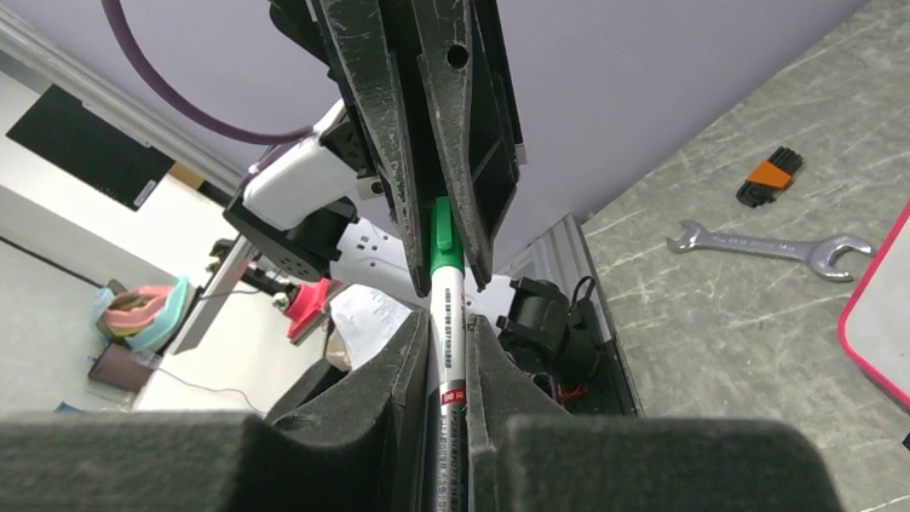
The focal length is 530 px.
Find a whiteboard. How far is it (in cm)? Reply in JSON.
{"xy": [908, 316], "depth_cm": 36.8}
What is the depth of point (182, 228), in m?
3.363
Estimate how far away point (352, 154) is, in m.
0.369
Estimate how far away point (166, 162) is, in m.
0.926
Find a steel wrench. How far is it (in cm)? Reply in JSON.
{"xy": [815, 253], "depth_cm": 49.7}
